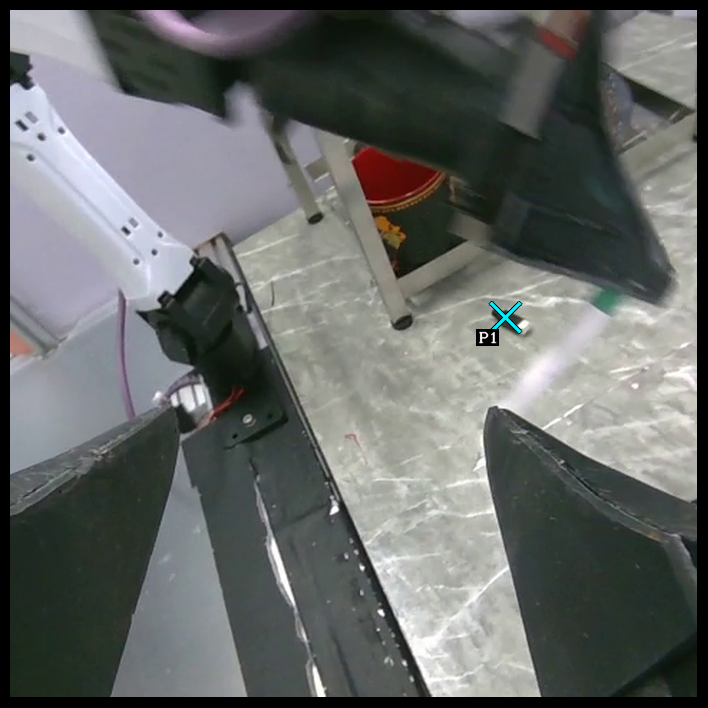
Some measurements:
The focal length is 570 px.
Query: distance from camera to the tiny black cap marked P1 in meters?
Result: It's 0.538 m away.
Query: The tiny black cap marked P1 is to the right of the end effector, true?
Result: yep
